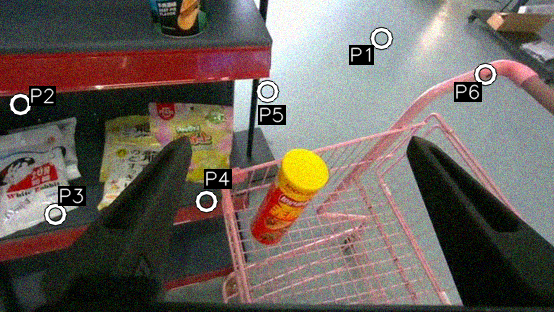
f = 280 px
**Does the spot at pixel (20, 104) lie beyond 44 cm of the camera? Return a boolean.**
true

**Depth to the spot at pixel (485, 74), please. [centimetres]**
roughly 52.4 cm

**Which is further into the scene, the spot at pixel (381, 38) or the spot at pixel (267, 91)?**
the spot at pixel (381, 38)

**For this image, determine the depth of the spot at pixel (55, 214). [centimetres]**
roughly 59.6 cm

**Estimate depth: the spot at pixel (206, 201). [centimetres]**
roughly 66.0 cm

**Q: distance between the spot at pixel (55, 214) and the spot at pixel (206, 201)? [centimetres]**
roughly 30.7 cm

